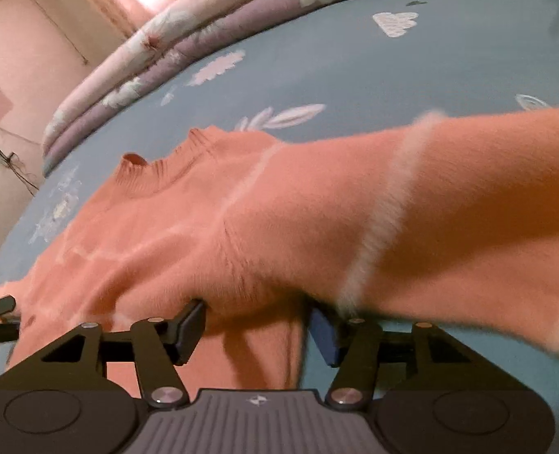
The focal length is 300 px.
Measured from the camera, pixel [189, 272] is 16 centimetres away.
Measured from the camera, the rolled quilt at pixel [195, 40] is 72 centimetres away.
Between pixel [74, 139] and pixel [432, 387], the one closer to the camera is pixel [432, 387].
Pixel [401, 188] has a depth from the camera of 11 centimetres.
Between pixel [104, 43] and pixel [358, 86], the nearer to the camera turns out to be pixel [358, 86].
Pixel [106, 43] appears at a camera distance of 196 centimetres.
